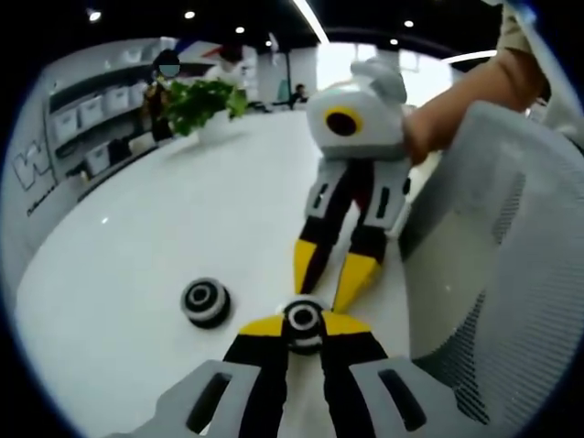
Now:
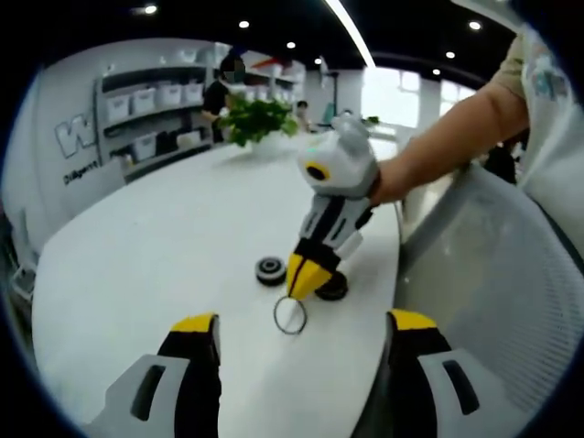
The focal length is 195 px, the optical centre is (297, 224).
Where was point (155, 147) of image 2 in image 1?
[108, 158]
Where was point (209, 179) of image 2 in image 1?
[150, 178]
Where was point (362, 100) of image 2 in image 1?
[317, 76]
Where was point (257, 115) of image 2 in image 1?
[199, 96]
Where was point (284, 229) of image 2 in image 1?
[227, 227]
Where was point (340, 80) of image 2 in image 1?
[293, 58]
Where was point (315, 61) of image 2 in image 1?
[266, 44]
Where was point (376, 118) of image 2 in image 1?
hidden
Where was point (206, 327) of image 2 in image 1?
on the gripper
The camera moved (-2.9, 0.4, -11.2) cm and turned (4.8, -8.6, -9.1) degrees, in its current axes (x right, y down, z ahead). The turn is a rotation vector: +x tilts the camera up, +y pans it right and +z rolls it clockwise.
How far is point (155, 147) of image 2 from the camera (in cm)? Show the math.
In image 1: (108, 158)
Lens distortion: too large to triangulate
Depth ~ 166.1 cm
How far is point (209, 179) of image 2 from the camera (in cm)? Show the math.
In image 1: (150, 178)
Lens distortion: too large to triangulate
Depth ~ 63.6 cm
